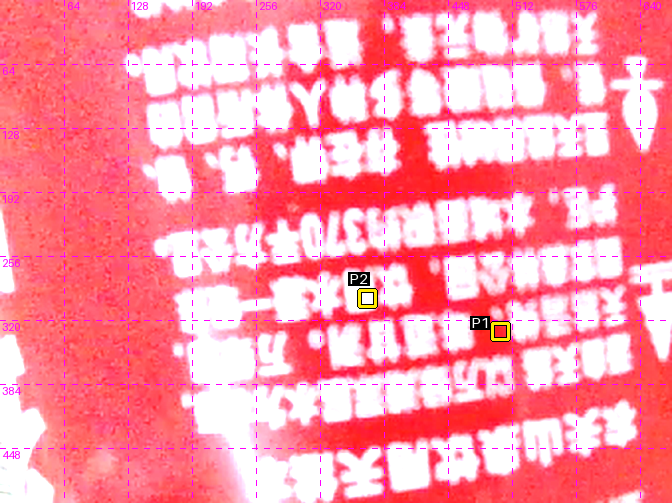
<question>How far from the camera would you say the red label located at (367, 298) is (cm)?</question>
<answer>4.9</answer>
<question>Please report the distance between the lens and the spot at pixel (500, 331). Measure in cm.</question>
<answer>4.9</answer>
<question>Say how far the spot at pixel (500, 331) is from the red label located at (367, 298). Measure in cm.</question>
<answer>0.9</answer>
